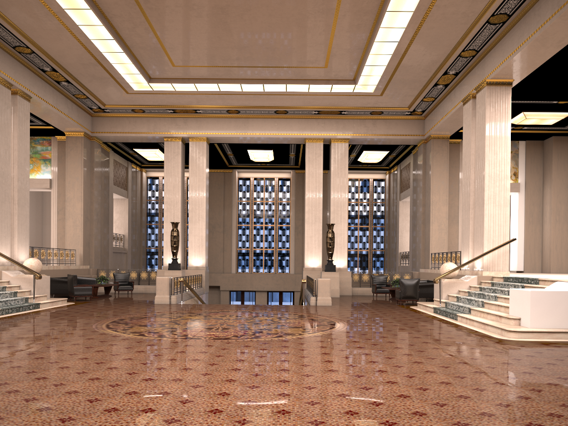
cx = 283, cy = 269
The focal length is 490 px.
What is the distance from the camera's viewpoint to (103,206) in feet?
69.8

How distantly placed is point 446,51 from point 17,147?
42.1 ft

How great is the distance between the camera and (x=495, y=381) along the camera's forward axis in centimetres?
526

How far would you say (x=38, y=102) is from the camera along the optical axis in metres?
15.7

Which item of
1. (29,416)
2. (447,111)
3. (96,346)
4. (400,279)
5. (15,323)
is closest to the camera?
(29,416)

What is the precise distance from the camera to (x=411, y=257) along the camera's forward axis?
866 inches

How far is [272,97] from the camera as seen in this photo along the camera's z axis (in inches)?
704

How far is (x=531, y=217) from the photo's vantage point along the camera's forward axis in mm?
19878

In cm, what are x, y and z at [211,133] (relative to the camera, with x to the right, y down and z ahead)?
(-295, -546, 1974)

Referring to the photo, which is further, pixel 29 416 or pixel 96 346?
pixel 96 346

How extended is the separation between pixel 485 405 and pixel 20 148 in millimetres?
15009

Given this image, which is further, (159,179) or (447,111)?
(159,179)

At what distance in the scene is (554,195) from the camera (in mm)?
19166

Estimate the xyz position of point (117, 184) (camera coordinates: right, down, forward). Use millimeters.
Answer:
(-7949, -4038, 23306)

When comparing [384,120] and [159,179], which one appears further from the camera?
[159,179]

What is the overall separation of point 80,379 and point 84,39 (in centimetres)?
1152

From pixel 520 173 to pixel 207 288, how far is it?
13.6 meters

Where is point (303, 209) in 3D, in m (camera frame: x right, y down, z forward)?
(1.07, -3.25, 26.62)

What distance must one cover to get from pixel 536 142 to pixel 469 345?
15591mm

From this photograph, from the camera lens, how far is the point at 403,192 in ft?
78.7

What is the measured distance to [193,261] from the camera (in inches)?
786

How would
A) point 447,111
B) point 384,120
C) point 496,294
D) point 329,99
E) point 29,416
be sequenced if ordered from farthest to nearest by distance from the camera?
point 384,120, point 329,99, point 447,111, point 496,294, point 29,416

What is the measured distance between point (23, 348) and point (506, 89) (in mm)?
13232
